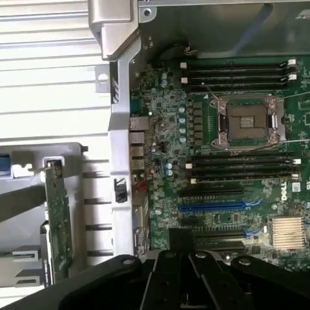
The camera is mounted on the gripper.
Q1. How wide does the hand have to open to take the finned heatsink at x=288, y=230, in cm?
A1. 4.6 centimetres

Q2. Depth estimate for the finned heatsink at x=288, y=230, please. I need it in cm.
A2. 35.2 centimetres

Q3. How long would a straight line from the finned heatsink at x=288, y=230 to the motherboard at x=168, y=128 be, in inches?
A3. 8.7 inches

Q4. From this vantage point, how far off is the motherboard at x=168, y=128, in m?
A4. 0.356 metres

